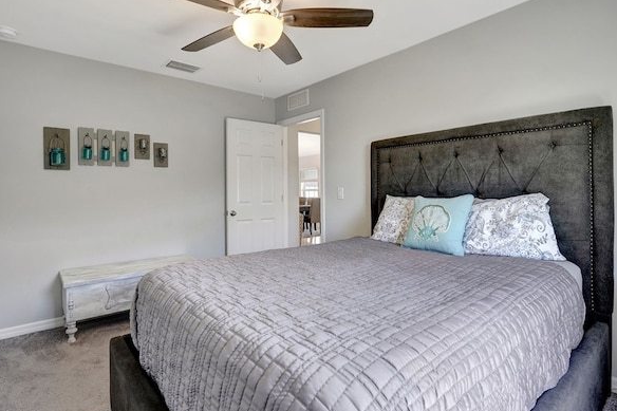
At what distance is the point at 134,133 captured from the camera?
328 centimetres

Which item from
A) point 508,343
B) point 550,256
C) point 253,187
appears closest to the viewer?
point 508,343

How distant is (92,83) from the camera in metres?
3.04

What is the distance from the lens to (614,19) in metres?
1.88

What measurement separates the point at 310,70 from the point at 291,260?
232 cm

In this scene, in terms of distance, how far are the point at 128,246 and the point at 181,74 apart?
6.31 ft

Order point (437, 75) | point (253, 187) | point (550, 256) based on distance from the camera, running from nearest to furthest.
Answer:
point (550, 256), point (437, 75), point (253, 187)

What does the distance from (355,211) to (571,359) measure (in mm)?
2140

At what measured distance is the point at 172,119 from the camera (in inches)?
139

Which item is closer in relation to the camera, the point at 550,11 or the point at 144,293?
the point at 144,293

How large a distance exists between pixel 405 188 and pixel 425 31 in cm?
128

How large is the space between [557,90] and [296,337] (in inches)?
91.4

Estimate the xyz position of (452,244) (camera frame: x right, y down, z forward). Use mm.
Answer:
(894, 242, 2001)

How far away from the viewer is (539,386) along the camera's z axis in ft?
3.69

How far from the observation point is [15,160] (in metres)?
2.68

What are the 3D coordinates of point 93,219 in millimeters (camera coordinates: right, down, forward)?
(-2077, 132, 3054)

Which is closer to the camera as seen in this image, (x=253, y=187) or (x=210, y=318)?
(x=210, y=318)

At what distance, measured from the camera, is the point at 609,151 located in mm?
1824

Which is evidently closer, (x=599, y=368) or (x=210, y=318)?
(x=210, y=318)

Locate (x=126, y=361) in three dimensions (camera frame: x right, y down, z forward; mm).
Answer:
(-833, 714, 1451)

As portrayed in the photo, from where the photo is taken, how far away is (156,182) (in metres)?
3.44

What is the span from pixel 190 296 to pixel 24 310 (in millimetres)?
2586

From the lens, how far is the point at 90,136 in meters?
3.02
